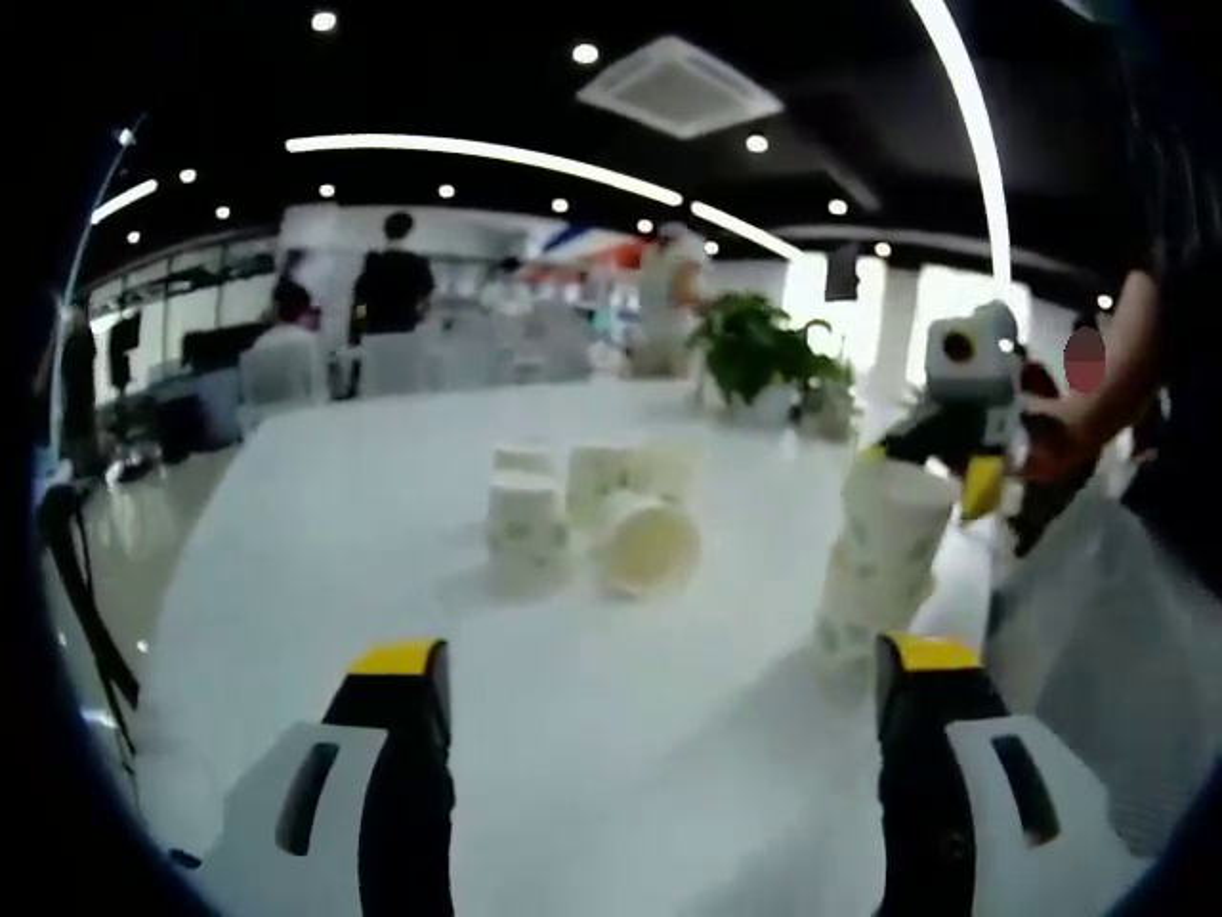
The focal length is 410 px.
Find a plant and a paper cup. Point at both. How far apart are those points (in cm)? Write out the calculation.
Plant: pixel (745, 339), depth ≈ 83.6 cm
Paper cup: pixel (652, 539), depth ≈ 29.9 cm
Offset across the image ≈ 39.2 cm
Depth offset = 83.6 − 29.9 = 53.7 cm
Distance = √(offset across the image² + depth offset²) = √(39.2² + 53.7²) = 66.5 cm
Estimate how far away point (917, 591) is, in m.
0.18
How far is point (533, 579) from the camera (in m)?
0.28
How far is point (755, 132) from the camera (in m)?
2.52
